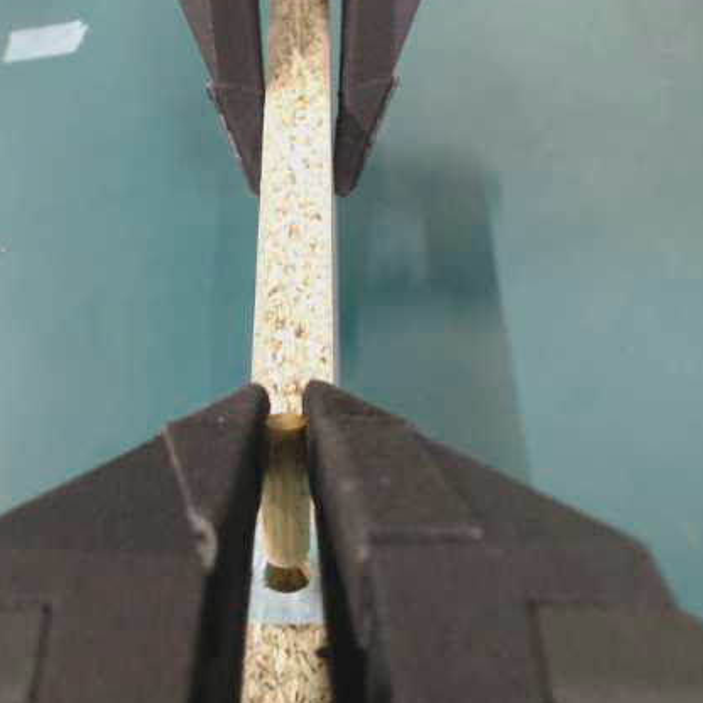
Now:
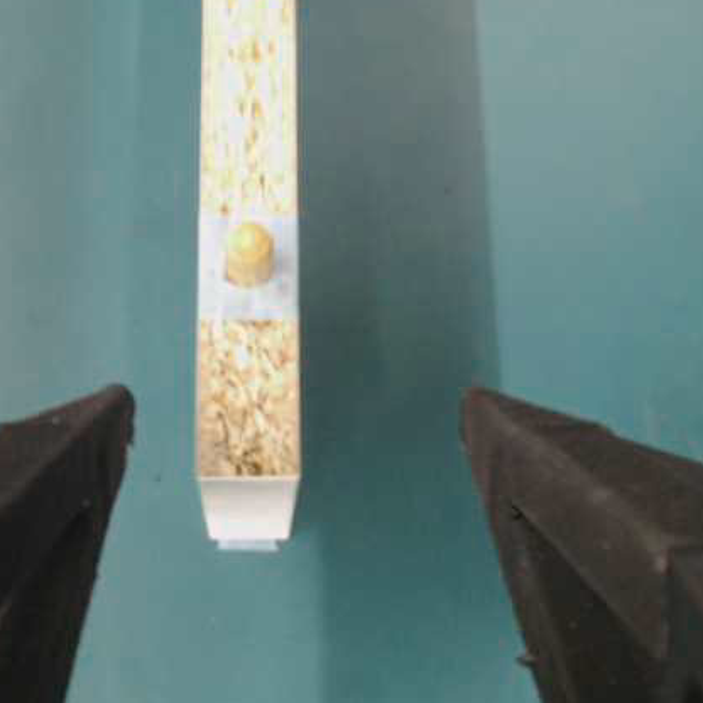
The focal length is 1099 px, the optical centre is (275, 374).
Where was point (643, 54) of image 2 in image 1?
[674, 376]
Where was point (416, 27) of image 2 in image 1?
[453, 362]
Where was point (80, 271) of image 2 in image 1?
hidden
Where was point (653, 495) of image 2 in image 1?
on the gripper
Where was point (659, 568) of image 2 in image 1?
on the gripper
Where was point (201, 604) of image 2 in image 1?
out of view
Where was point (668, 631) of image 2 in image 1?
on the gripper
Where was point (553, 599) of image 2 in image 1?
on the gripper
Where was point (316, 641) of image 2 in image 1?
out of view
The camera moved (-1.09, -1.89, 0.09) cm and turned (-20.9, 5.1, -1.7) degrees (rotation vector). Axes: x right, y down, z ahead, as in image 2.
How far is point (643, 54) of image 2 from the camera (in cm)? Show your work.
Same point in image 1: (674, 376)
Lens distortion: small
With the camera's turn undone = (674, 376) rotated by (20.9, -5.1, 1.7) degrees = (594, -26)
Shift in y = -26 − 54 = -80 px
Pixels from centre = -26 − 374 = -400 px
Depth = (focal length × move down − pixels from centre × move ahead) ÷ shift = (1099 × (-1.89) − (-400) × 0.09) ÷ (-80) = (-2077.11 − (-36)) ÷ (-80) = -2041.11 ÷ (-80) = 25.5 cm
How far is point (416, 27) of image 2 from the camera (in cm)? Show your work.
Same point in image 1: (453, 362)
Lens distortion: small
With the camera's turn undone = (453, 362) rotated by (20.9, -5.1, 1.7) degrees = (369, -53)
Shift in y = -53 − 27 = -80 px
Pixels from centre = -53 − 374 = -427 px
Depth = (focal length × move down − pixels from centre × move ahead) ÷ shift = (1099 × (-1.89) − (-427) × 0.09) ÷ (-80) = (-2077.11 − (-38.43)) ÷ (-80) = -2038.68 ÷ (-80) = 25.5 cm
